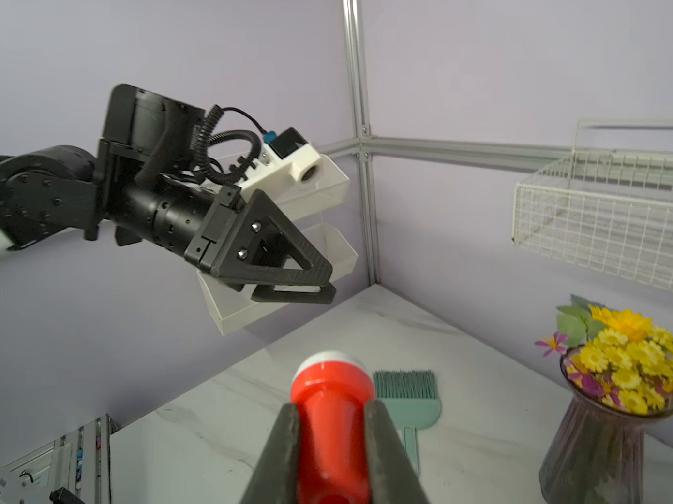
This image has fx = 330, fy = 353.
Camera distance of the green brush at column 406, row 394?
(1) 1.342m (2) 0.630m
(2) 0.630m
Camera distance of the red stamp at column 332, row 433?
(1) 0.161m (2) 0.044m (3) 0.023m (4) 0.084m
(4) 0.084m
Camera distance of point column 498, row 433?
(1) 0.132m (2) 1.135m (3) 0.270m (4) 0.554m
(4) 0.554m
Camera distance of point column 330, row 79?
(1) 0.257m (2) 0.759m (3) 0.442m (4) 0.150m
(2) 0.759m
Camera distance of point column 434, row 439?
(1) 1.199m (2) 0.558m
(2) 0.558m
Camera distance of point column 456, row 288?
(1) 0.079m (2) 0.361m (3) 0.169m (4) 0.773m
(4) 0.773m
